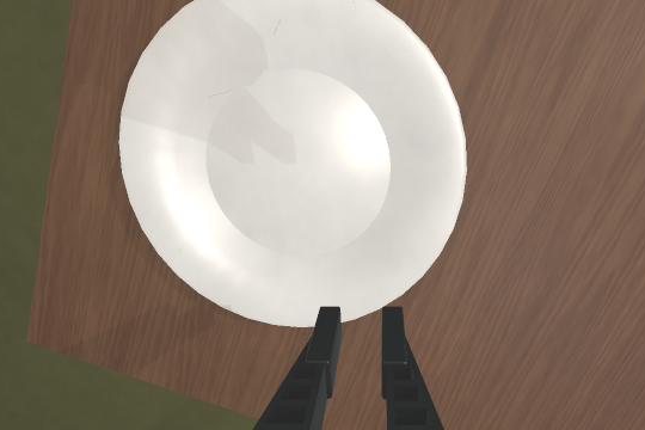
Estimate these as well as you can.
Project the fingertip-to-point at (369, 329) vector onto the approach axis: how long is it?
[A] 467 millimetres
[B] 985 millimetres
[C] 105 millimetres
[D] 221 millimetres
C
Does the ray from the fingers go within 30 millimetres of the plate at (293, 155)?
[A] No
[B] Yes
A
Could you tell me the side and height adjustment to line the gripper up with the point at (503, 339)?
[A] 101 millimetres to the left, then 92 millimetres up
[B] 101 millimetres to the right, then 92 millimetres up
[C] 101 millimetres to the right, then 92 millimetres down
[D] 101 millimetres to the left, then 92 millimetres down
C
